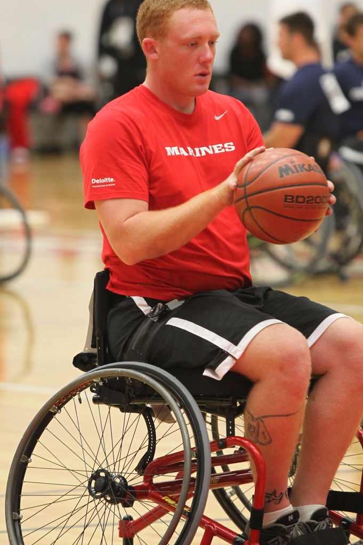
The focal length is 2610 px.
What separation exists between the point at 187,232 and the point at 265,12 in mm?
27286

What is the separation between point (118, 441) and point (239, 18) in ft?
80.1

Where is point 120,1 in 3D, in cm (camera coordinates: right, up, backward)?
(-61, 270, -2603)

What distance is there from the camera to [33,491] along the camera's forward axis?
7009 millimetres

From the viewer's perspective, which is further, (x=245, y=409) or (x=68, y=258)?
(x=68, y=258)

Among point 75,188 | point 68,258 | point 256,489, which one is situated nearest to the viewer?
point 256,489

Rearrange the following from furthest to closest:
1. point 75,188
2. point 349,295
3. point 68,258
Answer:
point 75,188 → point 68,258 → point 349,295

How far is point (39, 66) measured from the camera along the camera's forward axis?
30.6 meters

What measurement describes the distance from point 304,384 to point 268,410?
9 centimetres

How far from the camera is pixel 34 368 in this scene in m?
10.3

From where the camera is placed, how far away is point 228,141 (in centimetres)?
571

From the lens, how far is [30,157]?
30.4 meters

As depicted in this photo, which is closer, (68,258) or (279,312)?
(279,312)

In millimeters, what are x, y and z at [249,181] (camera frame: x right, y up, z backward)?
(133, 177, -5063)

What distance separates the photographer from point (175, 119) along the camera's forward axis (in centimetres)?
561

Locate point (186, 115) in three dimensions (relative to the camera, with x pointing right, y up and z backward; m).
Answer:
(0.01, 0.34, -5.66)

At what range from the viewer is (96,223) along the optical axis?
19799 mm

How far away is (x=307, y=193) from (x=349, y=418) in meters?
0.46

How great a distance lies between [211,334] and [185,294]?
1.33ft

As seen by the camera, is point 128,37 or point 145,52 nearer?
point 145,52

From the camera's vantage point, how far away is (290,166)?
5.16 m

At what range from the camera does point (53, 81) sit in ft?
98.0

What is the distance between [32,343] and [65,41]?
738 inches
